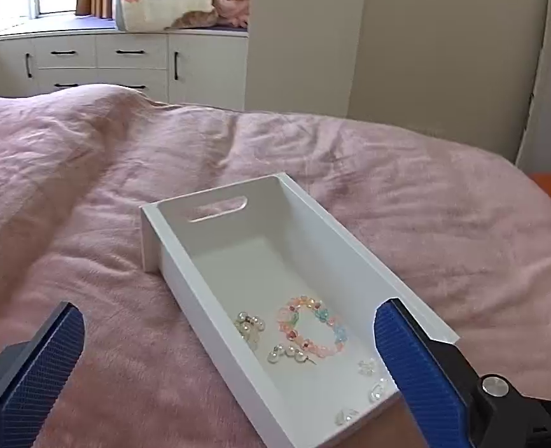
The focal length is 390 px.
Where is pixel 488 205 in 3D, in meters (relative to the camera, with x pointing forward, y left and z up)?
(0.655, -0.401, 0.029)

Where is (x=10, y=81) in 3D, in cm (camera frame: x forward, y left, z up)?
(158.5, 136.1, 73.6)

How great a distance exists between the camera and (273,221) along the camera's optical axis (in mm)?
506

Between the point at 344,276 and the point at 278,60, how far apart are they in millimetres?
1053

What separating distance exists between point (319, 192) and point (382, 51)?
0.896 m

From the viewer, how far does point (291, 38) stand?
122.1 centimetres

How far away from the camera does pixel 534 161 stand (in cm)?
148.0

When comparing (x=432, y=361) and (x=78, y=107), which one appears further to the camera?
(x=78, y=107)

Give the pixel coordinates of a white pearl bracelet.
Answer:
(249, 327)

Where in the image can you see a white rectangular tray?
(407, 295)

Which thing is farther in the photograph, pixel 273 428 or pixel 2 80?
pixel 2 80

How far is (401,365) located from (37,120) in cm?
75.4

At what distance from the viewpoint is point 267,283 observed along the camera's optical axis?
468 mm

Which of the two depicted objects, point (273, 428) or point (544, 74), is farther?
point (544, 74)

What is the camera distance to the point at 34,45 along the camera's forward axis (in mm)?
1495

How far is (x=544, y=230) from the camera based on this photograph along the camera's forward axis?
59.6cm

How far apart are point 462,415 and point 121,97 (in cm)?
82.7

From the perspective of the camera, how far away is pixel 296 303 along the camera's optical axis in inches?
17.75

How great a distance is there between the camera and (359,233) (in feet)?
1.834

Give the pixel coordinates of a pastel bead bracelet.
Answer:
(312, 325)
